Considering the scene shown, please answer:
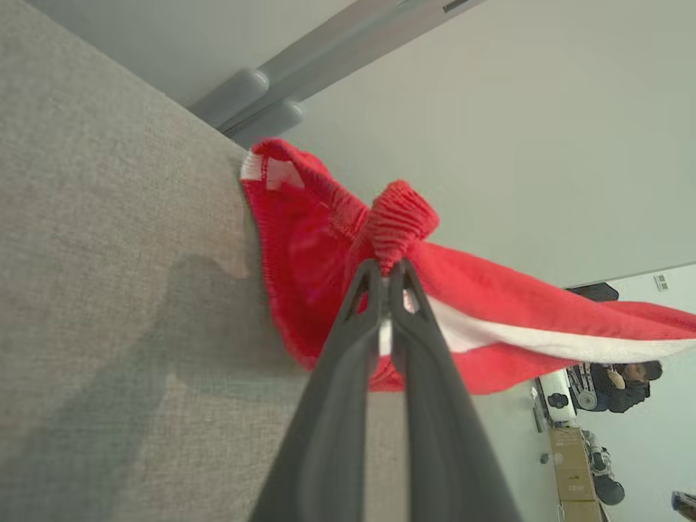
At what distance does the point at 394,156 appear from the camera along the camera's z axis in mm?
593

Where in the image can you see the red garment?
[512, 305]

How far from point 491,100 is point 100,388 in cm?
53.6

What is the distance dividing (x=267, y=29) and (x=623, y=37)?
43.1 cm

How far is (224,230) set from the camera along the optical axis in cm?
19.8

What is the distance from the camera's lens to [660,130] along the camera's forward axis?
20.39 inches

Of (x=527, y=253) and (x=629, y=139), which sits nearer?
(x=629, y=139)

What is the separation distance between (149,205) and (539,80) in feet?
1.647

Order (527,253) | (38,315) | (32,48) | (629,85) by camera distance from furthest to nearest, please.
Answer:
1. (527,253)
2. (629,85)
3. (32,48)
4. (38,315)

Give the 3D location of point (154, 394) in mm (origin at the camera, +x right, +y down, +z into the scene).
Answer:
(-73, 51, 140)

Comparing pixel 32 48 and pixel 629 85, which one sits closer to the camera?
pixel 32 48

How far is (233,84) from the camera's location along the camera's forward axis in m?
0.467

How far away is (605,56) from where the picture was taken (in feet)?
1.363

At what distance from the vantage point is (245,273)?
20.0 cm

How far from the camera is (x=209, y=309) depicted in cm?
17.2

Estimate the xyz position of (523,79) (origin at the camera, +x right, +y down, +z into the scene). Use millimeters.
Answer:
(237, -246, 451)

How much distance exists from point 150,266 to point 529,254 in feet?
3.141

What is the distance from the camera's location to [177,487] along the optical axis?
13.7 cm
